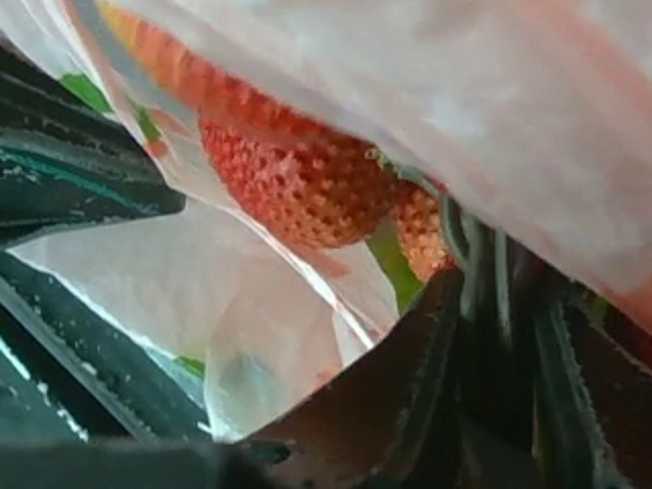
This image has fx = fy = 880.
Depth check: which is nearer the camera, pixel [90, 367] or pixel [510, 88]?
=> It looks like pixel [510, 88] is nearer.
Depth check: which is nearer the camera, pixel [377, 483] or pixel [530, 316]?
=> It looks like pixel [377, 483] is nearer.
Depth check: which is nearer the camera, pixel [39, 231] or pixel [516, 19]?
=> It looks like pixel [516, 19] is nearer.
